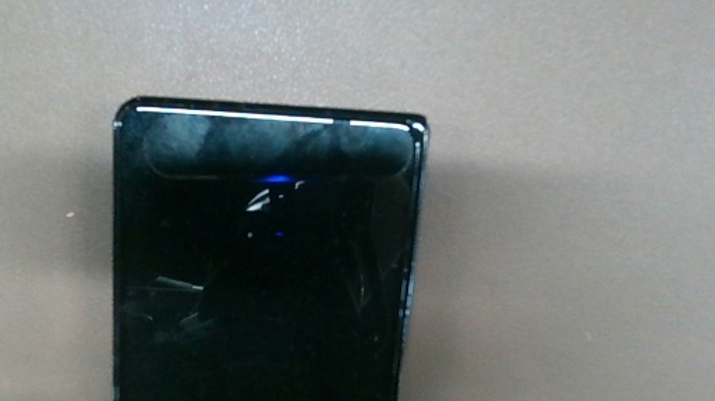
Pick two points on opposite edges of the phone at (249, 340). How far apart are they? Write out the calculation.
True size ≈ 6.7 cm
Edges: (114, 339), (401, 343)
Size in pixels = √((401 - 114)² + (343 - 339)²) = 287 px
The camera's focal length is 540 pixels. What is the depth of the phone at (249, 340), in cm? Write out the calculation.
Depth = focal length · true size / size in pixels = 540 · 6.7 / 287 = 12.6 cm
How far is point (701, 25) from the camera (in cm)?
12.3
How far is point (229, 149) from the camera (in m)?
0.115
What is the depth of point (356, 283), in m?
0.122
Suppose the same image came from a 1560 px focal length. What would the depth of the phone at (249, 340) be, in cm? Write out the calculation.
Depth = focal length · true size / size in pixels = 1560 · 6.7 / 287 = 36.4 cm
